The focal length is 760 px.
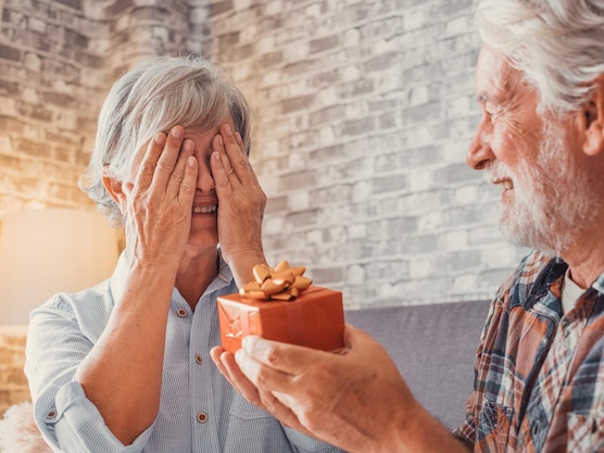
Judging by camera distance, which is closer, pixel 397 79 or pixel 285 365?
pixel 285 365

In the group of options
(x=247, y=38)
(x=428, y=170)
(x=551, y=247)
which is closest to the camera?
(x=551, y=247)

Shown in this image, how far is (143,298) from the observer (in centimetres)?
131

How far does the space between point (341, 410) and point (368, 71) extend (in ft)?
6.54

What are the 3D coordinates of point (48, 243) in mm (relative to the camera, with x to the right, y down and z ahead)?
(-888, 61, 2680)

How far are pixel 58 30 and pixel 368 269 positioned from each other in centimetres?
169

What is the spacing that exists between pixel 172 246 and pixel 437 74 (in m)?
1.53

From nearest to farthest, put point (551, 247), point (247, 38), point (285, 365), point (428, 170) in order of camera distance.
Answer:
point (285, 365)
point (551, 247)
point (428, 170)
point (247, 38)

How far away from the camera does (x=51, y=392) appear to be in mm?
1249

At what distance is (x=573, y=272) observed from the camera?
1145 mm

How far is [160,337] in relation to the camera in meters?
1.29

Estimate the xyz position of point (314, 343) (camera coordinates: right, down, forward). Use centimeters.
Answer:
(2, 15, 98)

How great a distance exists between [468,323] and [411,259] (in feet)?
1.90

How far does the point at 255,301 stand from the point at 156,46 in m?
2.50

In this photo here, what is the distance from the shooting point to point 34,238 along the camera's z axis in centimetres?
268

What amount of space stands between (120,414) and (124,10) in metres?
2.51

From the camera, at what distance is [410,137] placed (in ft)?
8.72

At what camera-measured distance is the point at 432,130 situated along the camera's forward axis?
8.52 feet

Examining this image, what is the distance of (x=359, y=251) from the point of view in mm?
2779

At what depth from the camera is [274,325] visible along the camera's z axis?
0.95 meters

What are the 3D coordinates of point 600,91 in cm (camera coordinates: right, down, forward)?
(40, -18, 103)

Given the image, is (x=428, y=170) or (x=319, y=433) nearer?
(x=319, y=433)

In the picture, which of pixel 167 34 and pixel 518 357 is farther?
pixel 167 34
